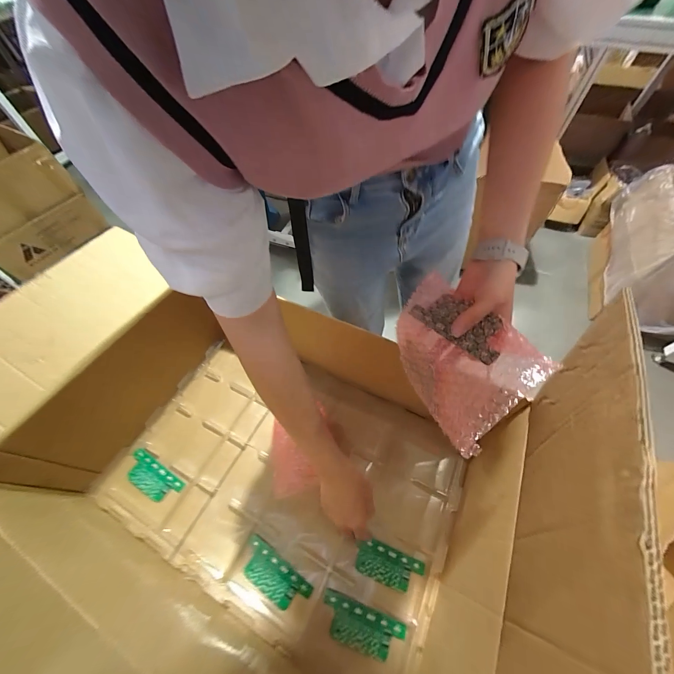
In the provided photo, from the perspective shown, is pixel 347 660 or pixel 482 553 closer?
pixel 482 553

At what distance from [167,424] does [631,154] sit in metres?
2.50

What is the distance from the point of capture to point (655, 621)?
0.13m

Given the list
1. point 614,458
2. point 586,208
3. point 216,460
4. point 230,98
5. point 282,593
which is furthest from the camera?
point 586,208

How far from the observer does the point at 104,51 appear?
0.14 metres

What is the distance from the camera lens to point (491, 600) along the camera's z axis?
0.33m

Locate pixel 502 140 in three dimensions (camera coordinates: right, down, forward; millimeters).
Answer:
(193, -229, 332)

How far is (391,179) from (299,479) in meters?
0.51

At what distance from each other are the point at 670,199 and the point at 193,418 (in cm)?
180.7

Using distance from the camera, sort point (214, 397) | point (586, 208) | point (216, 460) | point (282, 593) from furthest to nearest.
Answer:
point (586, 208) → point (214, 397) → point (216, 460) → point (282, 593)

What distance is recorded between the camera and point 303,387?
15.22 inches

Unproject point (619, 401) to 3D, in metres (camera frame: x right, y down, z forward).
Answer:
(0.211, 0.049, 0.213)

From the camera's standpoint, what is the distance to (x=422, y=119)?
0.23 m

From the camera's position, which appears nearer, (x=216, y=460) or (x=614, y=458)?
(x=614, y=458)

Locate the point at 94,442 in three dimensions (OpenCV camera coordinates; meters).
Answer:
(-0.464, 0.202, 0.543)

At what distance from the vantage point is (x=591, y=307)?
1284 millimetres

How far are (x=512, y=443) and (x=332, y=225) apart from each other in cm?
42.7

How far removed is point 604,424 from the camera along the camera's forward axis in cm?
22.3

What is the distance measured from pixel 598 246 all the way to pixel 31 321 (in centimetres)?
219.3

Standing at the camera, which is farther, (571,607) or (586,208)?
(586,208)

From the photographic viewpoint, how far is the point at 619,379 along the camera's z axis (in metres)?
0.22

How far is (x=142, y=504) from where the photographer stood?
631mm

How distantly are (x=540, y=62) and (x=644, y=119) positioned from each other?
215.8 centimetres
